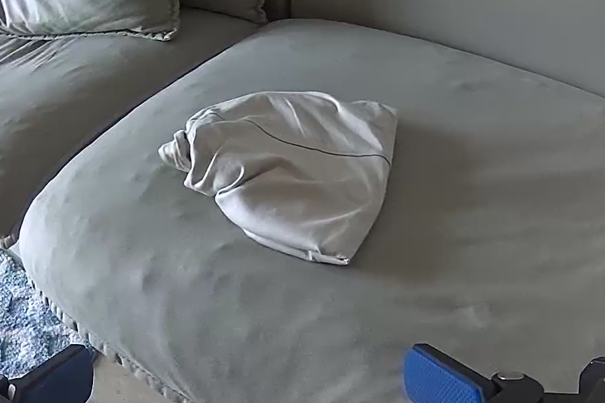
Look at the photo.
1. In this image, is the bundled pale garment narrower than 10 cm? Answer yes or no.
No
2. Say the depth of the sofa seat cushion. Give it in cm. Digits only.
39.5
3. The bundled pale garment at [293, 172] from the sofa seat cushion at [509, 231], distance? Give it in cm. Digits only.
20.8
